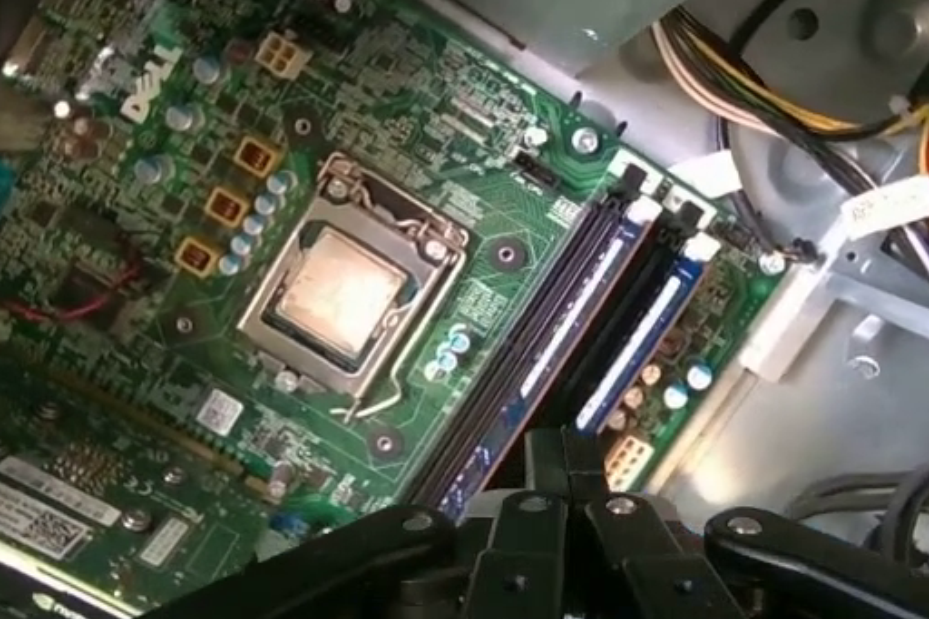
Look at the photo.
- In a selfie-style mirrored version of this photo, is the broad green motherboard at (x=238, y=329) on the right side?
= yes
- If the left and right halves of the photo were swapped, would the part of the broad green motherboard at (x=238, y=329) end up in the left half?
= no
